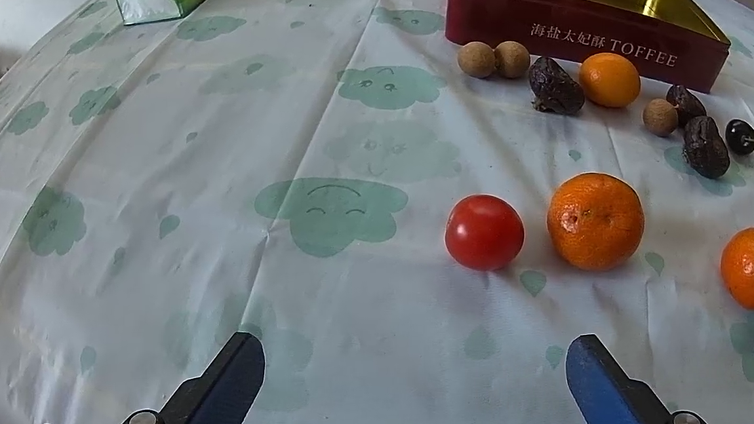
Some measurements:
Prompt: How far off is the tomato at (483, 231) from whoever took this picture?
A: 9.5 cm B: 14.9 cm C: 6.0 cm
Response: B

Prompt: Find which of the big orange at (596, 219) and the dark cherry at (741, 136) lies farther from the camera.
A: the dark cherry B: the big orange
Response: A

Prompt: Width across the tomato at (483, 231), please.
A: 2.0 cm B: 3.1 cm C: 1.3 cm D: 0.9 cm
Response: B

